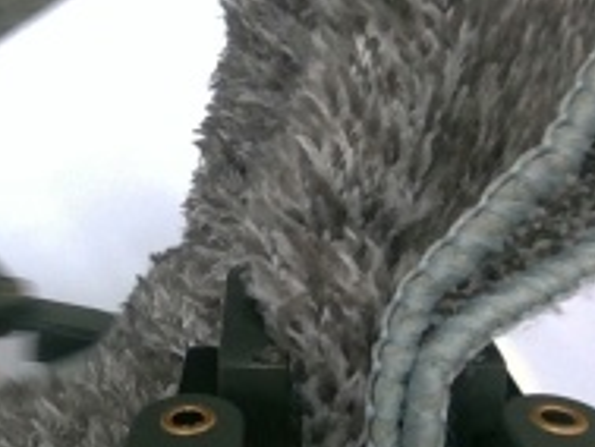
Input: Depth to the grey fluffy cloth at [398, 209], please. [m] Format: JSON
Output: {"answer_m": 0.090}
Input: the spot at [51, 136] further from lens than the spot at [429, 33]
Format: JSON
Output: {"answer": true}
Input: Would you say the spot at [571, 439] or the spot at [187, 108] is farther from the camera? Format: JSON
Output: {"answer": "spot at [187, 108]"}
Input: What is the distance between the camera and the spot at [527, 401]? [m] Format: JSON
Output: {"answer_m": 0.076}
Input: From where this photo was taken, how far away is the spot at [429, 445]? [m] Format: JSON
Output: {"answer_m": 0.075}
